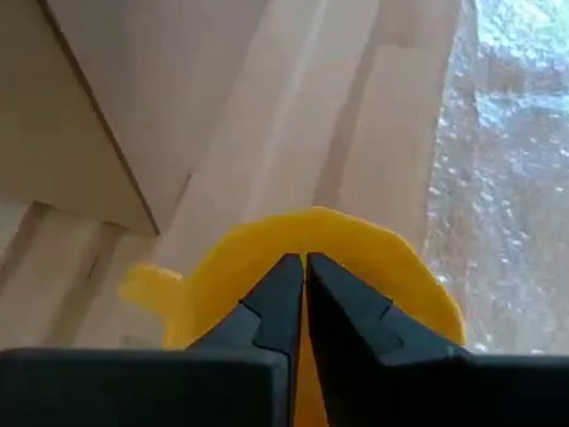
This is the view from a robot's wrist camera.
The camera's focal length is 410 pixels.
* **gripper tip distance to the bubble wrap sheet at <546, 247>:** 185 millimeters
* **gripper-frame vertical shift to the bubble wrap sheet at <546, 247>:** 45 millimeters down
